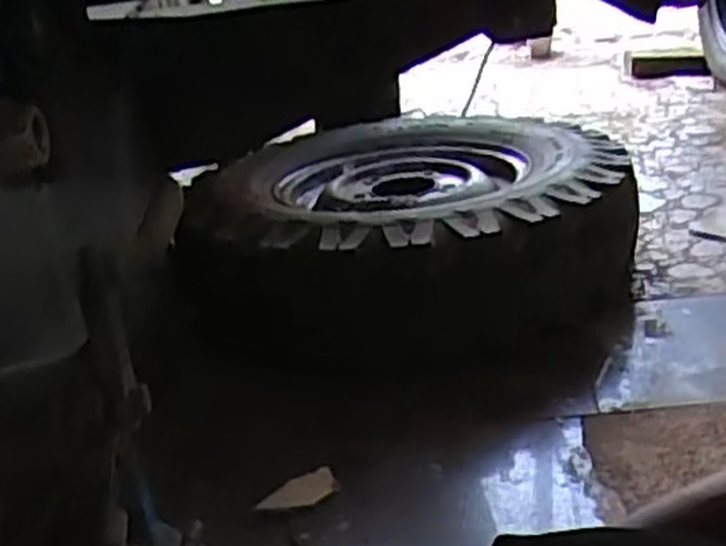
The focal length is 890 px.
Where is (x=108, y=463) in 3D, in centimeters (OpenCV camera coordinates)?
(-15.8, 11.8, 56.3)

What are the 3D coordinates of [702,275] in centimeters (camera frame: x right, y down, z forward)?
(50.6, 0.4, 130.7)

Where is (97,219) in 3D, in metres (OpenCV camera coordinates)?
(-0.233, -0.047, 0.796)

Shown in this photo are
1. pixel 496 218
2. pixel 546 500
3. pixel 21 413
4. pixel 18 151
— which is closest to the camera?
pixel 18 151

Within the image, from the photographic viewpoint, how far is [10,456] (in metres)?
0.538

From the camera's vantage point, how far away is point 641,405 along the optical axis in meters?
1.091

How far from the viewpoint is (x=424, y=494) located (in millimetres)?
1017

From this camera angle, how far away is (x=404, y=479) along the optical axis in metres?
1.037

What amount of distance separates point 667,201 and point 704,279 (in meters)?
0.310

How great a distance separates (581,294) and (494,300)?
12.0 cm

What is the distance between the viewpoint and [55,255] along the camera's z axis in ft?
1.769

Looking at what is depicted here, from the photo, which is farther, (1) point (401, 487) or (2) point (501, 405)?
(2) point (501, 405)

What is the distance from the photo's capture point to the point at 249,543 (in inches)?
37.13

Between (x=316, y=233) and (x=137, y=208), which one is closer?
(x=137, y=208)

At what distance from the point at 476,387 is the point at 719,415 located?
12.70 inches

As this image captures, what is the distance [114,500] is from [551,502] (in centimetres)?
56.2

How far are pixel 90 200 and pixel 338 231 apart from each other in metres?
0.455

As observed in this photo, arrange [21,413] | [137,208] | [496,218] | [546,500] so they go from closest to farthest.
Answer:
[21,413]
[137,208]
[546,500]
[496,218]

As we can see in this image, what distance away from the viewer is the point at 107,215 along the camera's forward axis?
2.638ft

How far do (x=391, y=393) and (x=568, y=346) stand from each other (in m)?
0.250

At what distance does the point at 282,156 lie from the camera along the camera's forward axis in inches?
60.16

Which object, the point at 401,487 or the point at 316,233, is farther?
the point at 316,233

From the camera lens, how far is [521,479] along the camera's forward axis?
100.4 cm
